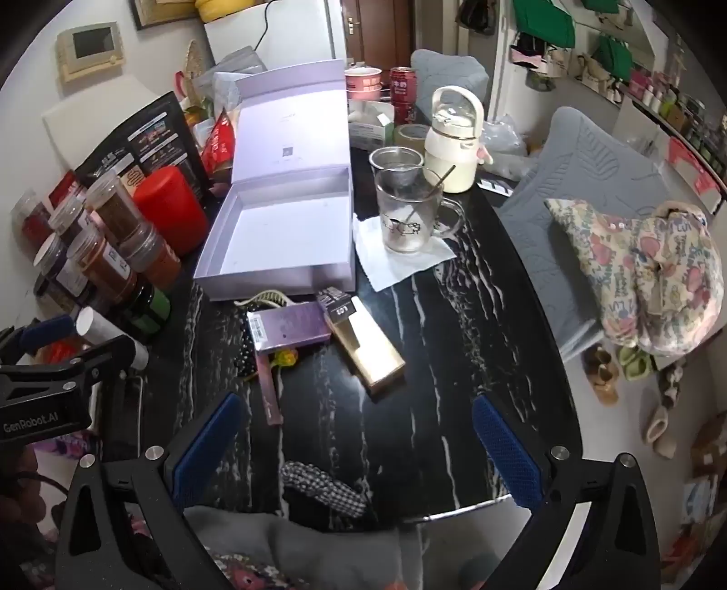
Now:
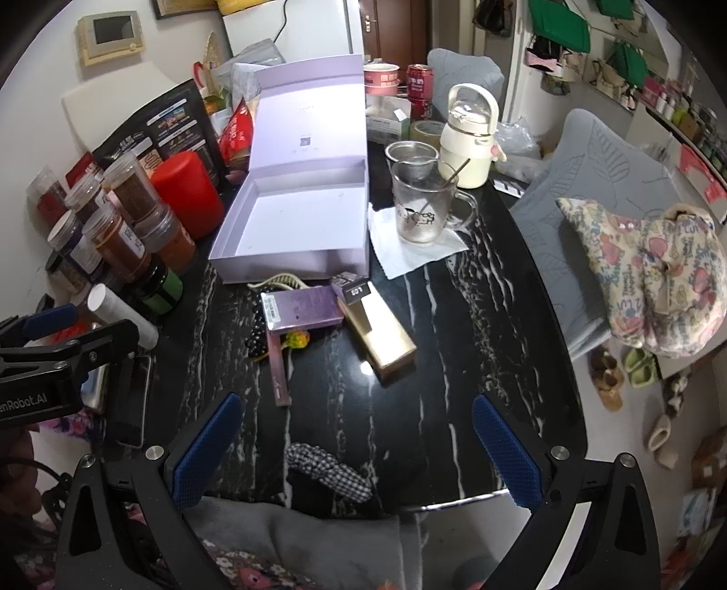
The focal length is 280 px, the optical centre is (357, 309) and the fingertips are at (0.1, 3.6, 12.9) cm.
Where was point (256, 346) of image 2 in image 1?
[244, 366]
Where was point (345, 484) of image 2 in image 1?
[340, 501]
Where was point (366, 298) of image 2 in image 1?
[353, 316]
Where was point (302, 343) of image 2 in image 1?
[291, 361]
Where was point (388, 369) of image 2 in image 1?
[378, 385]
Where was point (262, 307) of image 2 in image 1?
[249, 327]
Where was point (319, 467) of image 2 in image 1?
[313, 485]
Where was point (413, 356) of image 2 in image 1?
[402, 370]
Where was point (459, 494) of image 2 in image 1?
[454, 504]
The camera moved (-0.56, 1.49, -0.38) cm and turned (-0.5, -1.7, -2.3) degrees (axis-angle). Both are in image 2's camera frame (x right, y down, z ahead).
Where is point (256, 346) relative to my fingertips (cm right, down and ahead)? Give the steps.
Same point in image 1: (244, 366)
Lens distortion: too large to triangulate
Estimated depth ≈ 31.3 cm
Right of the camera ≈ -12.0 cm
Down from the camera ≈ 4.4 cm
From the fingertips = (right, down, depth) − fingertips = (-12.0, 4.4, 31.3) − (0.1, 3.6, 12.9) = (-12.1, 0.8, 18.4) cm
Between the fingers? no
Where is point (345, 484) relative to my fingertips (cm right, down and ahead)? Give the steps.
Same point in image 1: (340, 501)
Lens distortion: too large to triangulate
Estimated depth ≈ 23.0 cm
Right of the camera ≈ -1.2 cm
Down from the camera ≈ 16.8 cm
From the fingertips = (right, down, depth) − fingertips = (-1.2, 16.8, 23.0) − (0.1, 3.6, 12.9) = (-1.3, 13.2, 10.1) cm
Between the fingers? no
